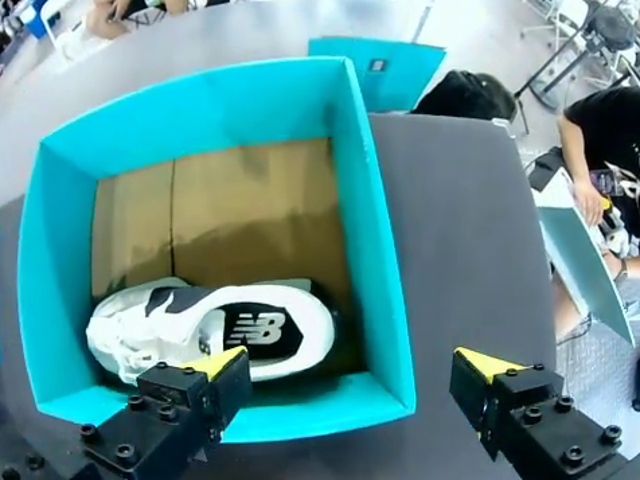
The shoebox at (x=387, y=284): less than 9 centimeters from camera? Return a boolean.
False
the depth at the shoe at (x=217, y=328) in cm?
21.2 centimeters
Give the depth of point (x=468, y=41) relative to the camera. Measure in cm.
153.7 centimeters
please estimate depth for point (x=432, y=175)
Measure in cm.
35.6 centimeters
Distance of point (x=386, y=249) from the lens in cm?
18.5 centimeters
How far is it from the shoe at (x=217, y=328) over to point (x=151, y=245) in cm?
17.4 centimeters
